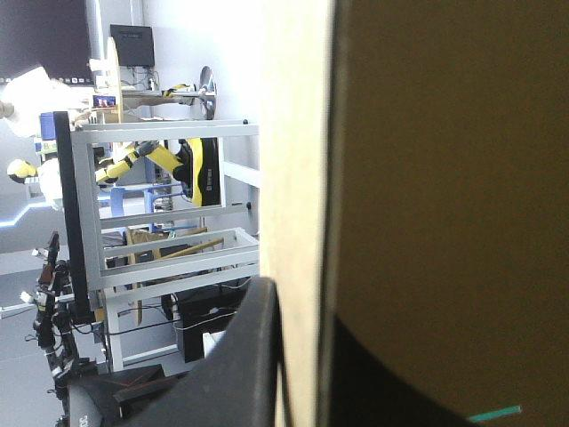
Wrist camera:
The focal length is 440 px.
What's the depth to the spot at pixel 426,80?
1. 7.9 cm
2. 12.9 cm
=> 1
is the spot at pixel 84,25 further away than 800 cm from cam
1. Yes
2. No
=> 2
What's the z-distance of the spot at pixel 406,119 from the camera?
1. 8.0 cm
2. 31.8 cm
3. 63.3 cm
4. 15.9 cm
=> 1
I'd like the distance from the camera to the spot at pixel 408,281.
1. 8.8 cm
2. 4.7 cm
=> 1
